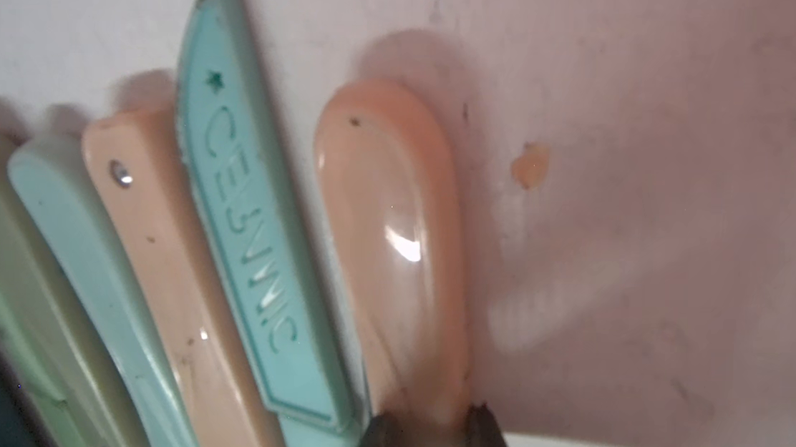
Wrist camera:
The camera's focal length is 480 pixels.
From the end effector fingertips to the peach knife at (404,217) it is 5 cm.
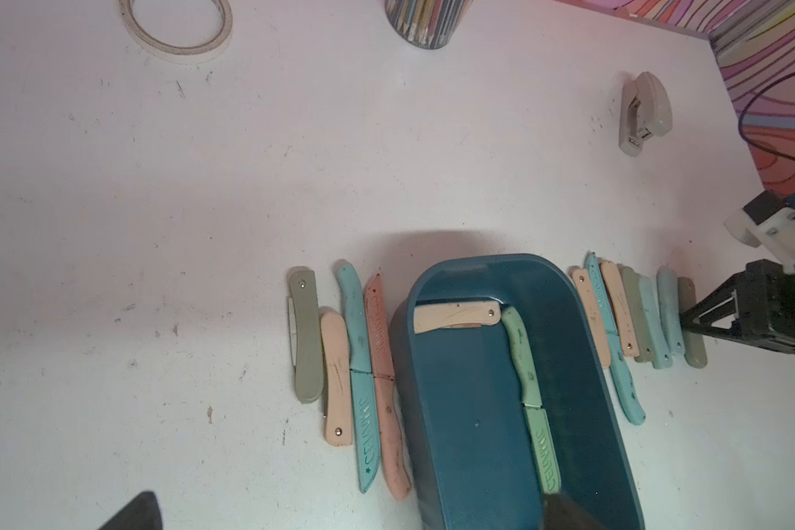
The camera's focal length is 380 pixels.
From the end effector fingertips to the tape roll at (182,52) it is 37 cm.
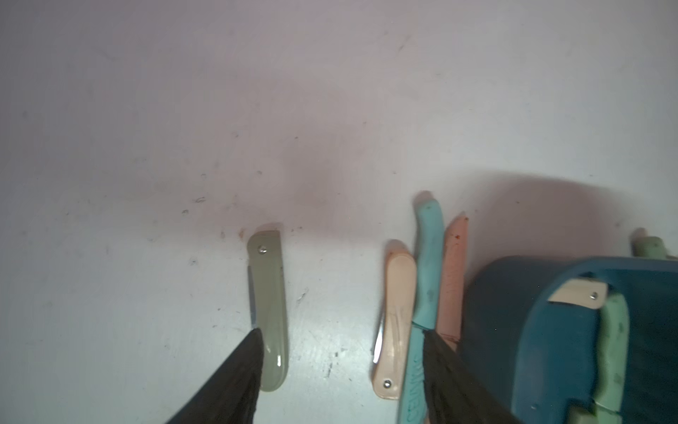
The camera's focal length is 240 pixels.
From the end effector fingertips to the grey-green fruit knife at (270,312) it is 8 cm.
